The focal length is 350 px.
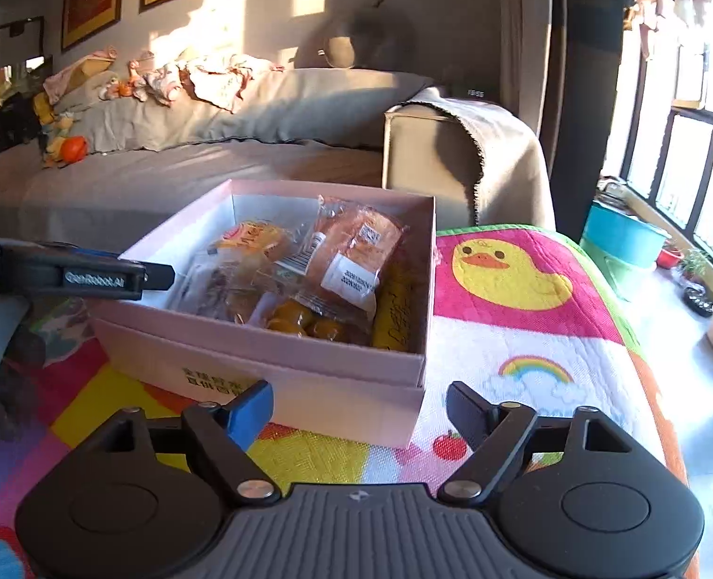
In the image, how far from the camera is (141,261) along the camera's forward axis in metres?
0.19

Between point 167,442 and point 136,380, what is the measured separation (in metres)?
0.15

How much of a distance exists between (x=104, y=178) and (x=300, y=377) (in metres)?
1.19

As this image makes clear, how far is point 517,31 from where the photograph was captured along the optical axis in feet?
2.17

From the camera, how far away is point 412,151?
52.9 cm

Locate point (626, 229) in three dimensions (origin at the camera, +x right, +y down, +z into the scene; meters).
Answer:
(0.884, -0.208, 0.886)

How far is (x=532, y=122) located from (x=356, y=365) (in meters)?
0.86

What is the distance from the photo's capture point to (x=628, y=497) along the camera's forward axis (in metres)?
0.04

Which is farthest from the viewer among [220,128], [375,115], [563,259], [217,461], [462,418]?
[220,128]

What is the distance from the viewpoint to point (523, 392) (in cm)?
19.5

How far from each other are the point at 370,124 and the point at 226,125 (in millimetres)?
559

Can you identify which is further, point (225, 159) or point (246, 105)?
point (246, 105)

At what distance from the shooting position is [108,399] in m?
0.18

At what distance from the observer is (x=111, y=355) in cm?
18.3

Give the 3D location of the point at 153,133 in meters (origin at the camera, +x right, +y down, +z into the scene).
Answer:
(-0.895, -0.698, 1.243)

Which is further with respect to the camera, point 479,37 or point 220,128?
point 220,128

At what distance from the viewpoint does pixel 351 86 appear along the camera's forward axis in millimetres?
1024

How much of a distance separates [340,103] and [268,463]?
113.2cm

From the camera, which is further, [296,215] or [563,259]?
[563,259]

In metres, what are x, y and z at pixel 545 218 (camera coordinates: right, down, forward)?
(0.291, -0.112, 0.477)

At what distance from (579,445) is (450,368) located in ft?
0.50

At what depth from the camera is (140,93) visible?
1.15m

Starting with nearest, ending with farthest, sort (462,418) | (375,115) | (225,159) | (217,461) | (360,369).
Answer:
(217,461) < (462,418) < (360,369) < (225,159) < (375,115)
